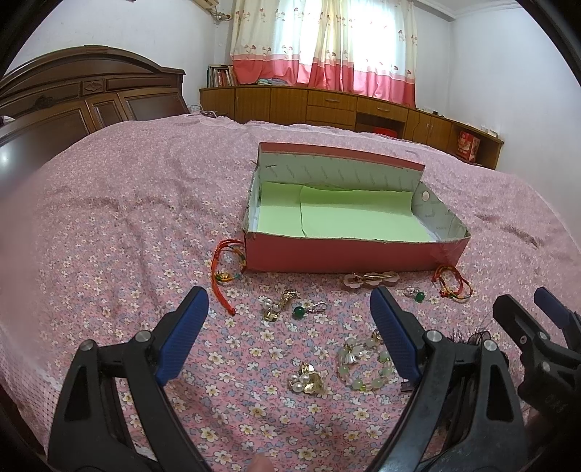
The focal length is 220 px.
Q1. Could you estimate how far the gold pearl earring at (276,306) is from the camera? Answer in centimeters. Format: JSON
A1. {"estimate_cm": 18.0}

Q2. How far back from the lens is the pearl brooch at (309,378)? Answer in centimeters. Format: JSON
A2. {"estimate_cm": 12.9}

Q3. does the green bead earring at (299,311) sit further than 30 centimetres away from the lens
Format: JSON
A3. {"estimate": false}

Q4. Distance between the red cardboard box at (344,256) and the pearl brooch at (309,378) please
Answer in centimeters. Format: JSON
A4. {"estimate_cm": 10.5}

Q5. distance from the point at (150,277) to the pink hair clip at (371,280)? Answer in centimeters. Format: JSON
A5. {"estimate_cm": 21.1}

